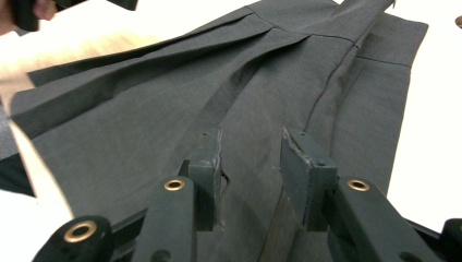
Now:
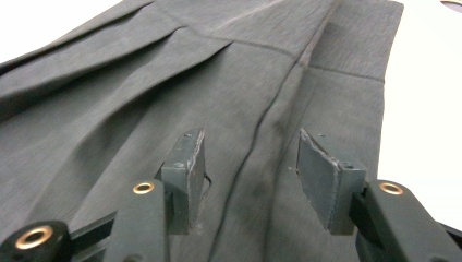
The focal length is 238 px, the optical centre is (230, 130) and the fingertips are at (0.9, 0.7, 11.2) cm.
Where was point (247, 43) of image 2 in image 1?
[321, 35]
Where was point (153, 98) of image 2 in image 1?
[260, 65]
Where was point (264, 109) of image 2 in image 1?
[332, 70]
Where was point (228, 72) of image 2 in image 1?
[308, 51]
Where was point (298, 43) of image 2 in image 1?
[355, 34]
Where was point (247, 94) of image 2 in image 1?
[321, 62]
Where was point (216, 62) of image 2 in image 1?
[300, 46]
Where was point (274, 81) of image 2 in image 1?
[339, 54]
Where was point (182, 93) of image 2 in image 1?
[278, 63]
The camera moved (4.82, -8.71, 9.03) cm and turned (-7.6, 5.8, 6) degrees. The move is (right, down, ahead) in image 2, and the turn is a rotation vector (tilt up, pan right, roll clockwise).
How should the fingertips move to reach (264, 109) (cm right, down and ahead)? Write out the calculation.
Same point in image 1: (332, 70)
Lens distortion: small
Without the rotation = (332, 70) rotated by (7.6, -5.8, -6) degrees = (300, 29)
Parallax in y = 29 - 109 = -80 px
Pixels from centre = 29 - 130 = -101 px
Depth = (focal length · move down - pixels from centre · move ahead) / parallax = (238 · (-8.71) - (-101) · 9.03) / (-80) = (-2072.98 - (-912.03)) / (-80) = -1160.95 / (-80) = 14.5 cm
Right of the camera = (x - centre x) · depth / focal length = (264 - 230) · 14.5 / 238 = 2.1 cm
Down from the camera = (y - centre y) · depth / focal length = (109 - 130) · 14.5 / 238 = -1.3 cm
From the fingertips = (right, down, depth) - fingertips = (2.1, -1.3, 14.5) - (0.9, 0.7, 11.2) = (1.2, -2.0, 3.3) cm
Is that point where the fingertips would close? no
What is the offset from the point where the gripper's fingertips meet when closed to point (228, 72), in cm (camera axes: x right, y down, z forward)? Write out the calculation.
Same point in image 1: (308, 51)
Lens distortion: small
Without the rotation = (308, 51) rotated by (7.6, -5.8, -6) degrees = (275, 10)
Parallax in y = 10 - 72 = -62 px
Pixels from centre = 10 - 130 = -120 px
Depth = (focal length · move down - pixels from centre · move ahead) / parallax = (238 · (-8.71) - (-120) · 9.03) / (-62) = (-2072.98 - (-1083.6)) / (-62) = -989.38 / (-62) = 16.0 cm
Right of the camera = (x - centre x) · depth / focal length = (228 - 230) · 16.0 / 238 = -0.1 cm
Down from the camera = (y - centre y) · depth / focal length = (72 - 130) · 16.0 / 238 = -3.9 cm
From the fingertips = (right, down, depth) - fingertips = (-0.1, -3.9, 16.0) - (0.9, 0.7, 11.2) = (-1.0, -4.6, 4.8) cm
Is that point where the fingertips would close? no
